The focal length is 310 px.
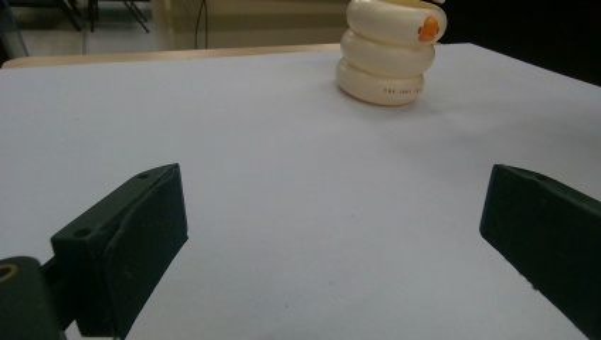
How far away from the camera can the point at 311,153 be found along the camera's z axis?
0.252 m

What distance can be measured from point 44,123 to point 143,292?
0.246 metres

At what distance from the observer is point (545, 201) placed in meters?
0.073

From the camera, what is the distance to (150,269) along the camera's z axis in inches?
2.91

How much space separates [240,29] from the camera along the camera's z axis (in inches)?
58.21

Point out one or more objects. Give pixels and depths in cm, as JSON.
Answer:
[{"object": "cup", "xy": [389, 60], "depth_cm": 30.8}]

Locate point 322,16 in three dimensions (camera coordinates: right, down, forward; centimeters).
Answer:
(11.3, -80.0, 159.2)

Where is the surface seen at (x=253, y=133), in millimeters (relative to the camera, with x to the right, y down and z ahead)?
(-41, -31, 265)

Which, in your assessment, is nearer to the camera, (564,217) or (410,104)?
(564,217)

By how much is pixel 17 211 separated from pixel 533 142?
0.431 metres

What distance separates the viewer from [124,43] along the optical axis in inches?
97.56

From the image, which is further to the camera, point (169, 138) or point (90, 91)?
point (90, 91)

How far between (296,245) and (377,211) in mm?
63

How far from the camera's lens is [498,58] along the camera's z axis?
57.4 cm

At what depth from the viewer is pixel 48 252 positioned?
0.152m

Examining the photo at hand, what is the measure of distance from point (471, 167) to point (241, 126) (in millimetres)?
203

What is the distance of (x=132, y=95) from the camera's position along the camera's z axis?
29.5 centimetres

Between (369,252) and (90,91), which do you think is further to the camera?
(90,91)
